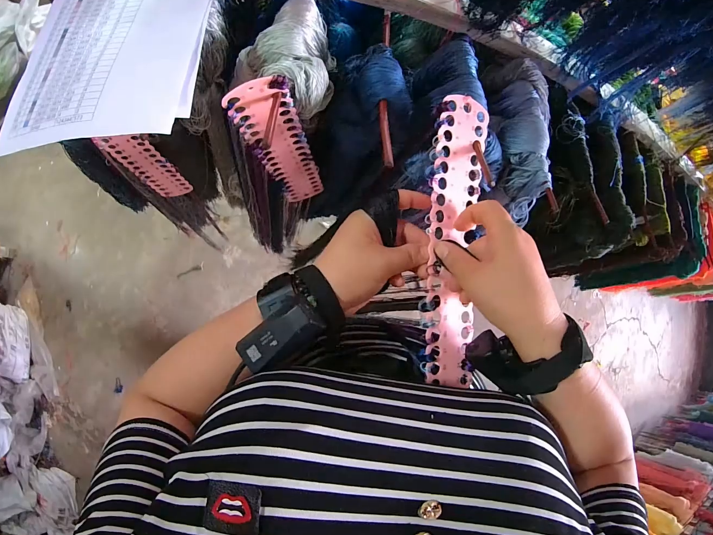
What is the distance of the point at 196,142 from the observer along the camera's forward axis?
0.419 meters

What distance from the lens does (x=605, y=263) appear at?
26.62 inches

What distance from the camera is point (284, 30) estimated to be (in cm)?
26.1

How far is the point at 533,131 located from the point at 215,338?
0.411m

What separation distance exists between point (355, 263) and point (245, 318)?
106 mm

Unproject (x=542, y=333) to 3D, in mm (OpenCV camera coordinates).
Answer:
(144, 51, 228)

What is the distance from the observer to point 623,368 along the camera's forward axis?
188.8cm

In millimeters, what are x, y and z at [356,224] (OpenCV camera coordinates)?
(0, -38, 295)

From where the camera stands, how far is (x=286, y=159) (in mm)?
388

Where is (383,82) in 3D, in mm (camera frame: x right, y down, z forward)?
(25, -177, 287)

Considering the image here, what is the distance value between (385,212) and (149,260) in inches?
49.01

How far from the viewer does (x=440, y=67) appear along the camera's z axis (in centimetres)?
34.6

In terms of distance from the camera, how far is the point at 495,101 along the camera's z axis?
0.368 m

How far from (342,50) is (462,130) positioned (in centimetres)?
22.7

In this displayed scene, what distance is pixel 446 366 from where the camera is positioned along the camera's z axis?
302mm

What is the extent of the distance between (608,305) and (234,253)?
2.324m

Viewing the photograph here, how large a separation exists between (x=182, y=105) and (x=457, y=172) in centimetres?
25.6

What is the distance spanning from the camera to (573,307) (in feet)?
5.930
